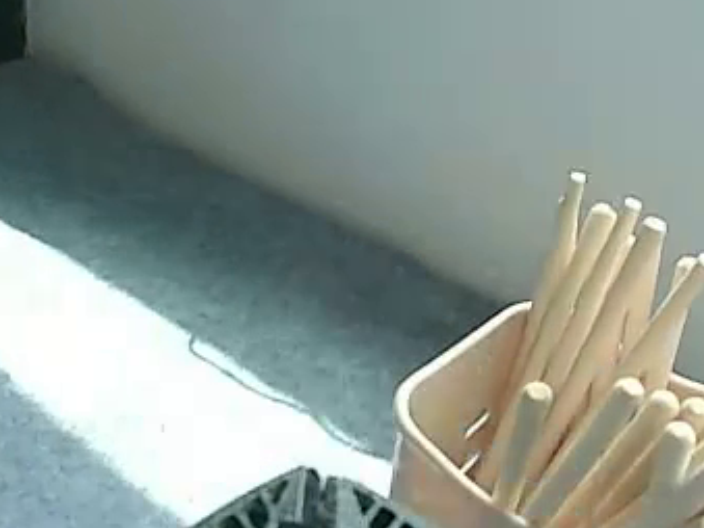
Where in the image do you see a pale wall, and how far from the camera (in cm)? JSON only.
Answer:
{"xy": [528, 67], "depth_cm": 48.0}

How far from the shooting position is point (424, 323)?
0.511 metres

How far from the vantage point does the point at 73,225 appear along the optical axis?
1.821ft

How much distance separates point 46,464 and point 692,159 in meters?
0.322

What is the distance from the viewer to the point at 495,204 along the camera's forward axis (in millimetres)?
524

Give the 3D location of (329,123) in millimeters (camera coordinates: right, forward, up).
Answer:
(-14, 581, 86)

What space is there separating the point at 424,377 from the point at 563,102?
0.291 metres

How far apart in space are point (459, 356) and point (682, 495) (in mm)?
78

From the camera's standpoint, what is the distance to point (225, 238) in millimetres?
563

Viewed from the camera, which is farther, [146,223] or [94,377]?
[146,223]

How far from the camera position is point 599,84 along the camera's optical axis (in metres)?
0.459

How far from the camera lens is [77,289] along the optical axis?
1.645ft

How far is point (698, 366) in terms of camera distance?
48.0 centimetres

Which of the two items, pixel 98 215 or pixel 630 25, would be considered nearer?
pixel 630 25

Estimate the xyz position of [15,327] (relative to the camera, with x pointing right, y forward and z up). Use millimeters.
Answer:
(-166, 469, -32)

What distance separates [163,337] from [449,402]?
266 mm

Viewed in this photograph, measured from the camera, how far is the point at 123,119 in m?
0.682

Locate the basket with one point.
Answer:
(493, 483)

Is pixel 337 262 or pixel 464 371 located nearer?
pixel 464 371
